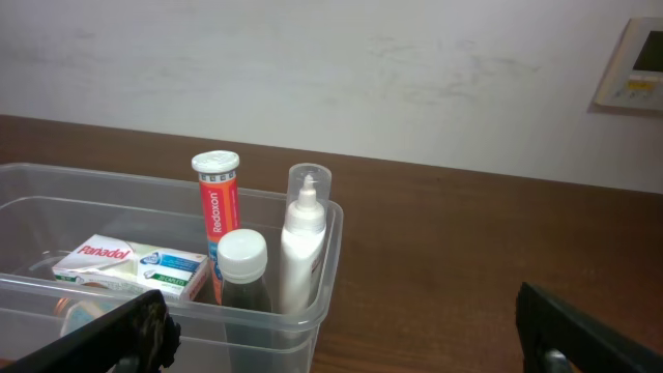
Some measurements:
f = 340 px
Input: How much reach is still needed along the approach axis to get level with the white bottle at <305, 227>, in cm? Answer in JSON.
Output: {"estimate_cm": 13.3}
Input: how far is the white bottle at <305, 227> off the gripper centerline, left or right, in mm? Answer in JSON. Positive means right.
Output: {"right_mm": -17}
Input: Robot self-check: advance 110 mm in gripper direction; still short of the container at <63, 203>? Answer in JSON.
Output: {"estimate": true}
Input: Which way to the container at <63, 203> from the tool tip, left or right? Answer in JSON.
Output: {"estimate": "left"}
